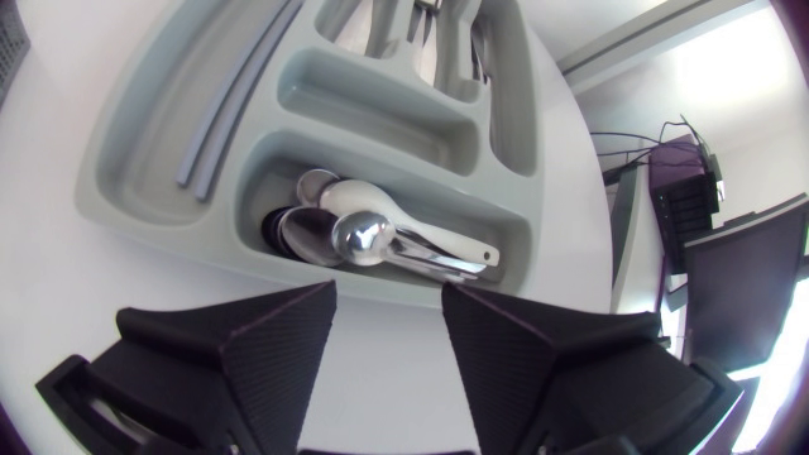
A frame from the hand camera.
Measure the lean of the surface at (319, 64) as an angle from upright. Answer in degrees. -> 17
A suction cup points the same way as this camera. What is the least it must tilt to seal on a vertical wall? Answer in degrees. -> 59
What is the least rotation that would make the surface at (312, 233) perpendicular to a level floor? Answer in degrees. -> 84
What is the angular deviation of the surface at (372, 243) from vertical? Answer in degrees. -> 66
